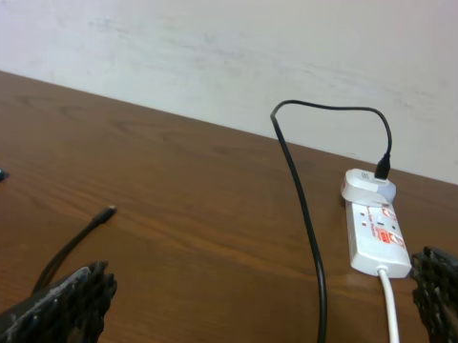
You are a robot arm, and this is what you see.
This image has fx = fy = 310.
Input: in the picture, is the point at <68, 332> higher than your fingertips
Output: No
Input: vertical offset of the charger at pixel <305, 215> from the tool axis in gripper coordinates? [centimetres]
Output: 15.8 cm down
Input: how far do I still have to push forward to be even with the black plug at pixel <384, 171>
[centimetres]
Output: About 32.3 cm
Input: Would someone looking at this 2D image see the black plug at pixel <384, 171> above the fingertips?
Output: Yes
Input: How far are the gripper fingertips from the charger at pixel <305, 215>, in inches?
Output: About 13.0 in
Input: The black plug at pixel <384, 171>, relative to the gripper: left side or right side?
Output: Right
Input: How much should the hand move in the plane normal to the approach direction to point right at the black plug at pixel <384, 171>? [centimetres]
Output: 18.3 cm right, 11.1 cm down
